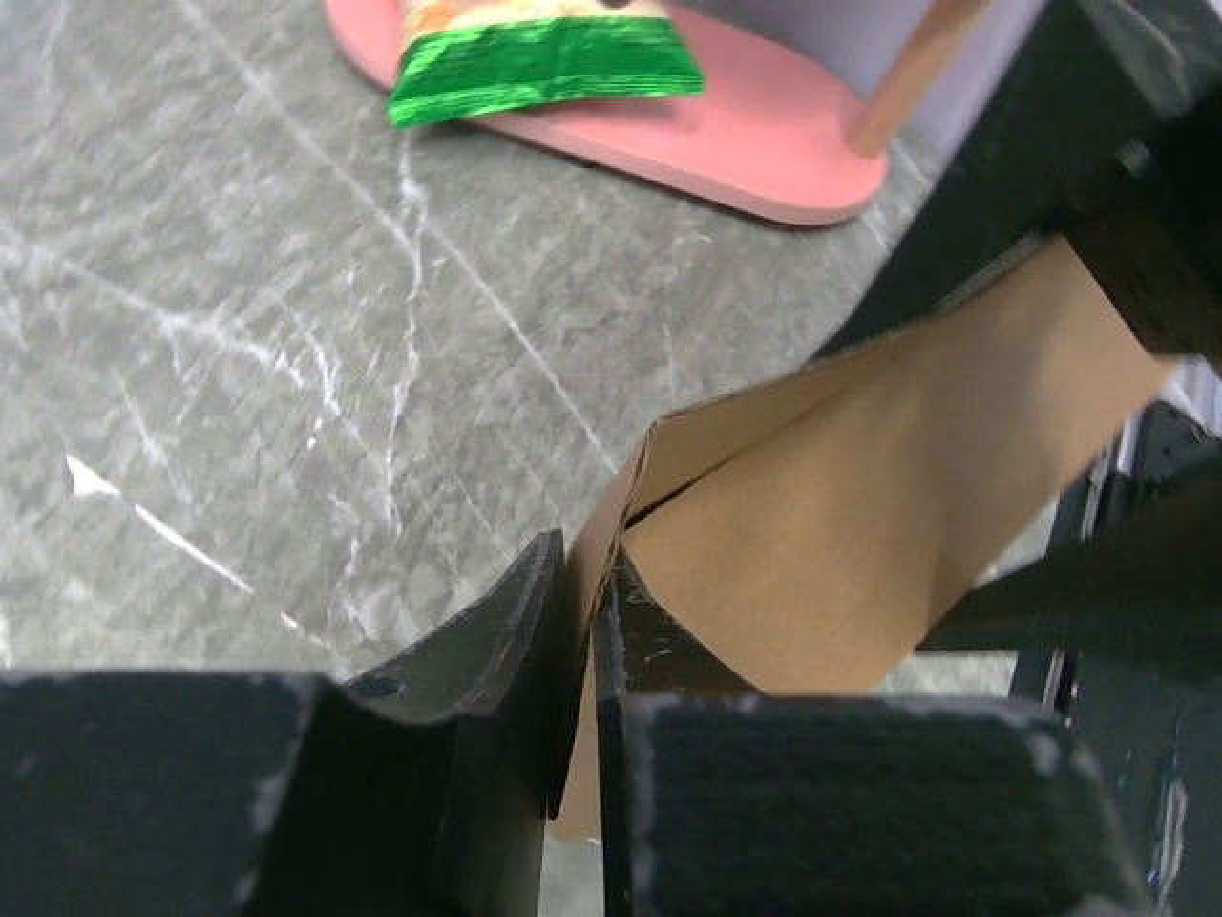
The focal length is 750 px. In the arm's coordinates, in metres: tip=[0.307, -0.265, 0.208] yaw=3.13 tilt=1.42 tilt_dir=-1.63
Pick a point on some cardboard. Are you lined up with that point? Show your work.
Cardboard: at (812, 514)
Where the gripper would land if lowered straight down: (475, 734)
Error right in the image ≈ 0.056 m
Error up in the image ≈ 0.018 m
Image right, in the arm's axes = (cos(yaw), sin(yaw)) = (cos(3.13), sin(3.13)) = (-1.000, 0.012)
Image up, in the arm's axes = (-sin(yaw), cos(yaw)) = (-0.012, -1.000)
Move = error right · image right + error up · image up = 0.056 · (-1.000, 0.012) + 0.018 · (-0.012, -1.000) = (-0.056, -0.017) m
Goal = tip + move = (0.307, -0.265) + (-0.056, -0.017) = (0.251, -0.282) m
Distance to move = √((-0.056)² + (-0.017)²) = 0.059 m
Lined up (within 0.02 m)? 0.059 ≥ 0.02, so no
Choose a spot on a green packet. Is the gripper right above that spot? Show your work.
Green packet: at (478, 56)
Where the gripper would land if lowered straight down: (475, 734)
Error right in the image ≈ -0.041 m
Error up in the image ≈ 0.336 m
Image right, in the arm's axes = (cos(yaw), sin(yaw)) = (cos(3.13), sin(3.13)) = (-1.000, 0.012)
Image up, in the arm's axes = (-sin(yaw), cos(yaw)) = (-0.012, -1.000)
Move = error right · image right + error up · image up = -0.041 · (-1.000, 0.012) + 0.336 · (-0.012, -1.000) = (0.037, -0.336) m
Goal = tip + move = (0.307, -0.265) + (0.037, -0.336) = (0.344, -0.601) m
Distance to move = √(0.037² + (-0.336)²) = 0.338 m
Lined up (within 0.02 m)? 0.338 ≥ 0.02, so no
